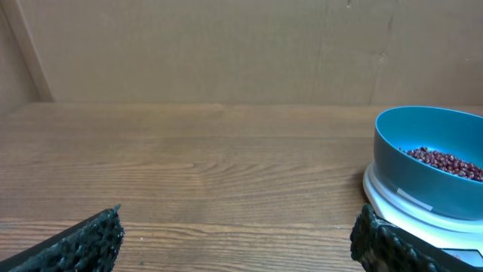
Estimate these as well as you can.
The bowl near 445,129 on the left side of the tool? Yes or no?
no
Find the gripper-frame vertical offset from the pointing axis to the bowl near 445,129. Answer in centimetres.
down 6.7 centimetres
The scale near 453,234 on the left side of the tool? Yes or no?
no
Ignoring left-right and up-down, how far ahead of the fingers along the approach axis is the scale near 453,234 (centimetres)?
11.3 centimetres
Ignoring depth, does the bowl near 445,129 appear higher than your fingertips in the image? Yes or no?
yes
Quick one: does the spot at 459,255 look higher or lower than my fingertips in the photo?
lower
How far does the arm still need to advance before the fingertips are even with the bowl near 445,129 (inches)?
9.3 inches
